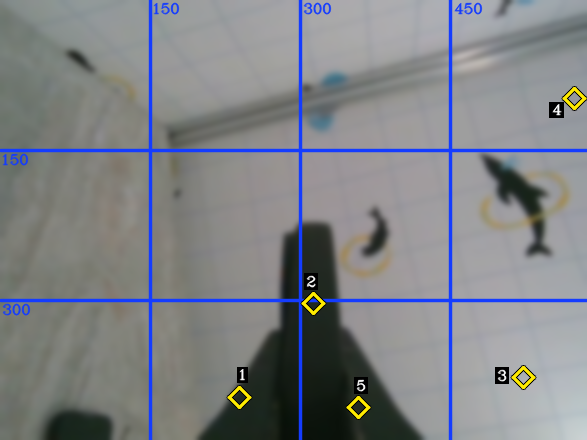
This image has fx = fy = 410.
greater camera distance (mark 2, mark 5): mark 2
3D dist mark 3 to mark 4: 45.4 cm
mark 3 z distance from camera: 60.6 cm
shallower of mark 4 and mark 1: mark 1
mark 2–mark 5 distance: 3.0 cm
